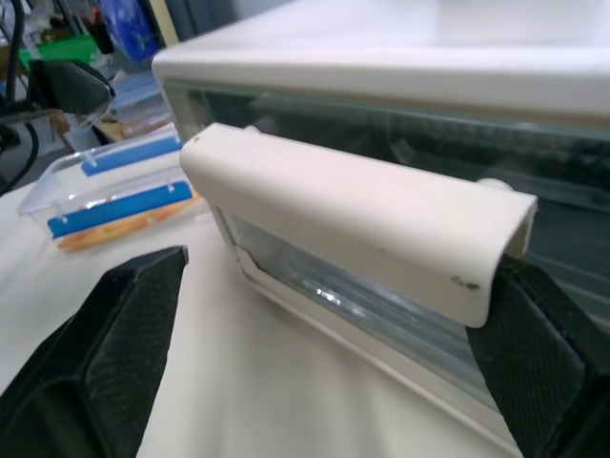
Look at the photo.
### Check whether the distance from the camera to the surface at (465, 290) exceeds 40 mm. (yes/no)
Yes.

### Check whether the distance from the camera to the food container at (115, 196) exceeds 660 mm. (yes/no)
No.

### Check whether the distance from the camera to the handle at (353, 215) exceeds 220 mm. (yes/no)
No.

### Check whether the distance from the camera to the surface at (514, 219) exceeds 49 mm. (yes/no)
Yes.

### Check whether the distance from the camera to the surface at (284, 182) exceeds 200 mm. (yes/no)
No.

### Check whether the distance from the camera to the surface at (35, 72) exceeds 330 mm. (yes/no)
No.

